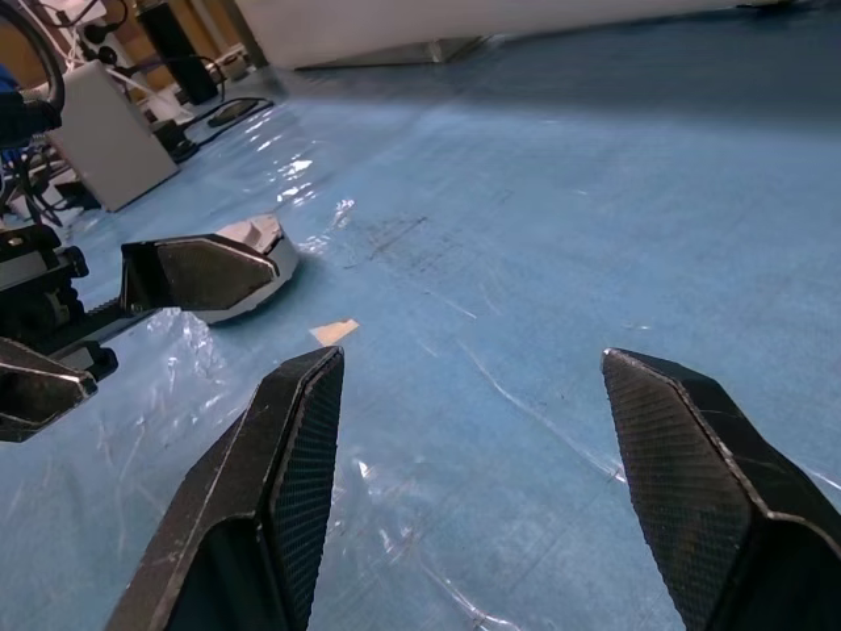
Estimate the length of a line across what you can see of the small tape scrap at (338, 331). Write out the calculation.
Physical span ≈ 2.8 cm
Endpoints: (316, 338), (358, 326)
Span in the image = √((358 − 316)² + (338 − 326)²) = 44 px
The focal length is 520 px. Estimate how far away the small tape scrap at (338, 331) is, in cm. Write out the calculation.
Depth = focal length × physical span / span in the image = 520 × 2.8 / 44 = 33.1 cm
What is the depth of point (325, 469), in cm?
8.5
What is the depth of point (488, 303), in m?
0.285
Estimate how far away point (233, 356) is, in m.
0.339
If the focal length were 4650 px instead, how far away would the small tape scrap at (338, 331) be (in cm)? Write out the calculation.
Depth = focal length × physical span / span in the image = 4650 × 2.8 / 44 = 295.9 cm
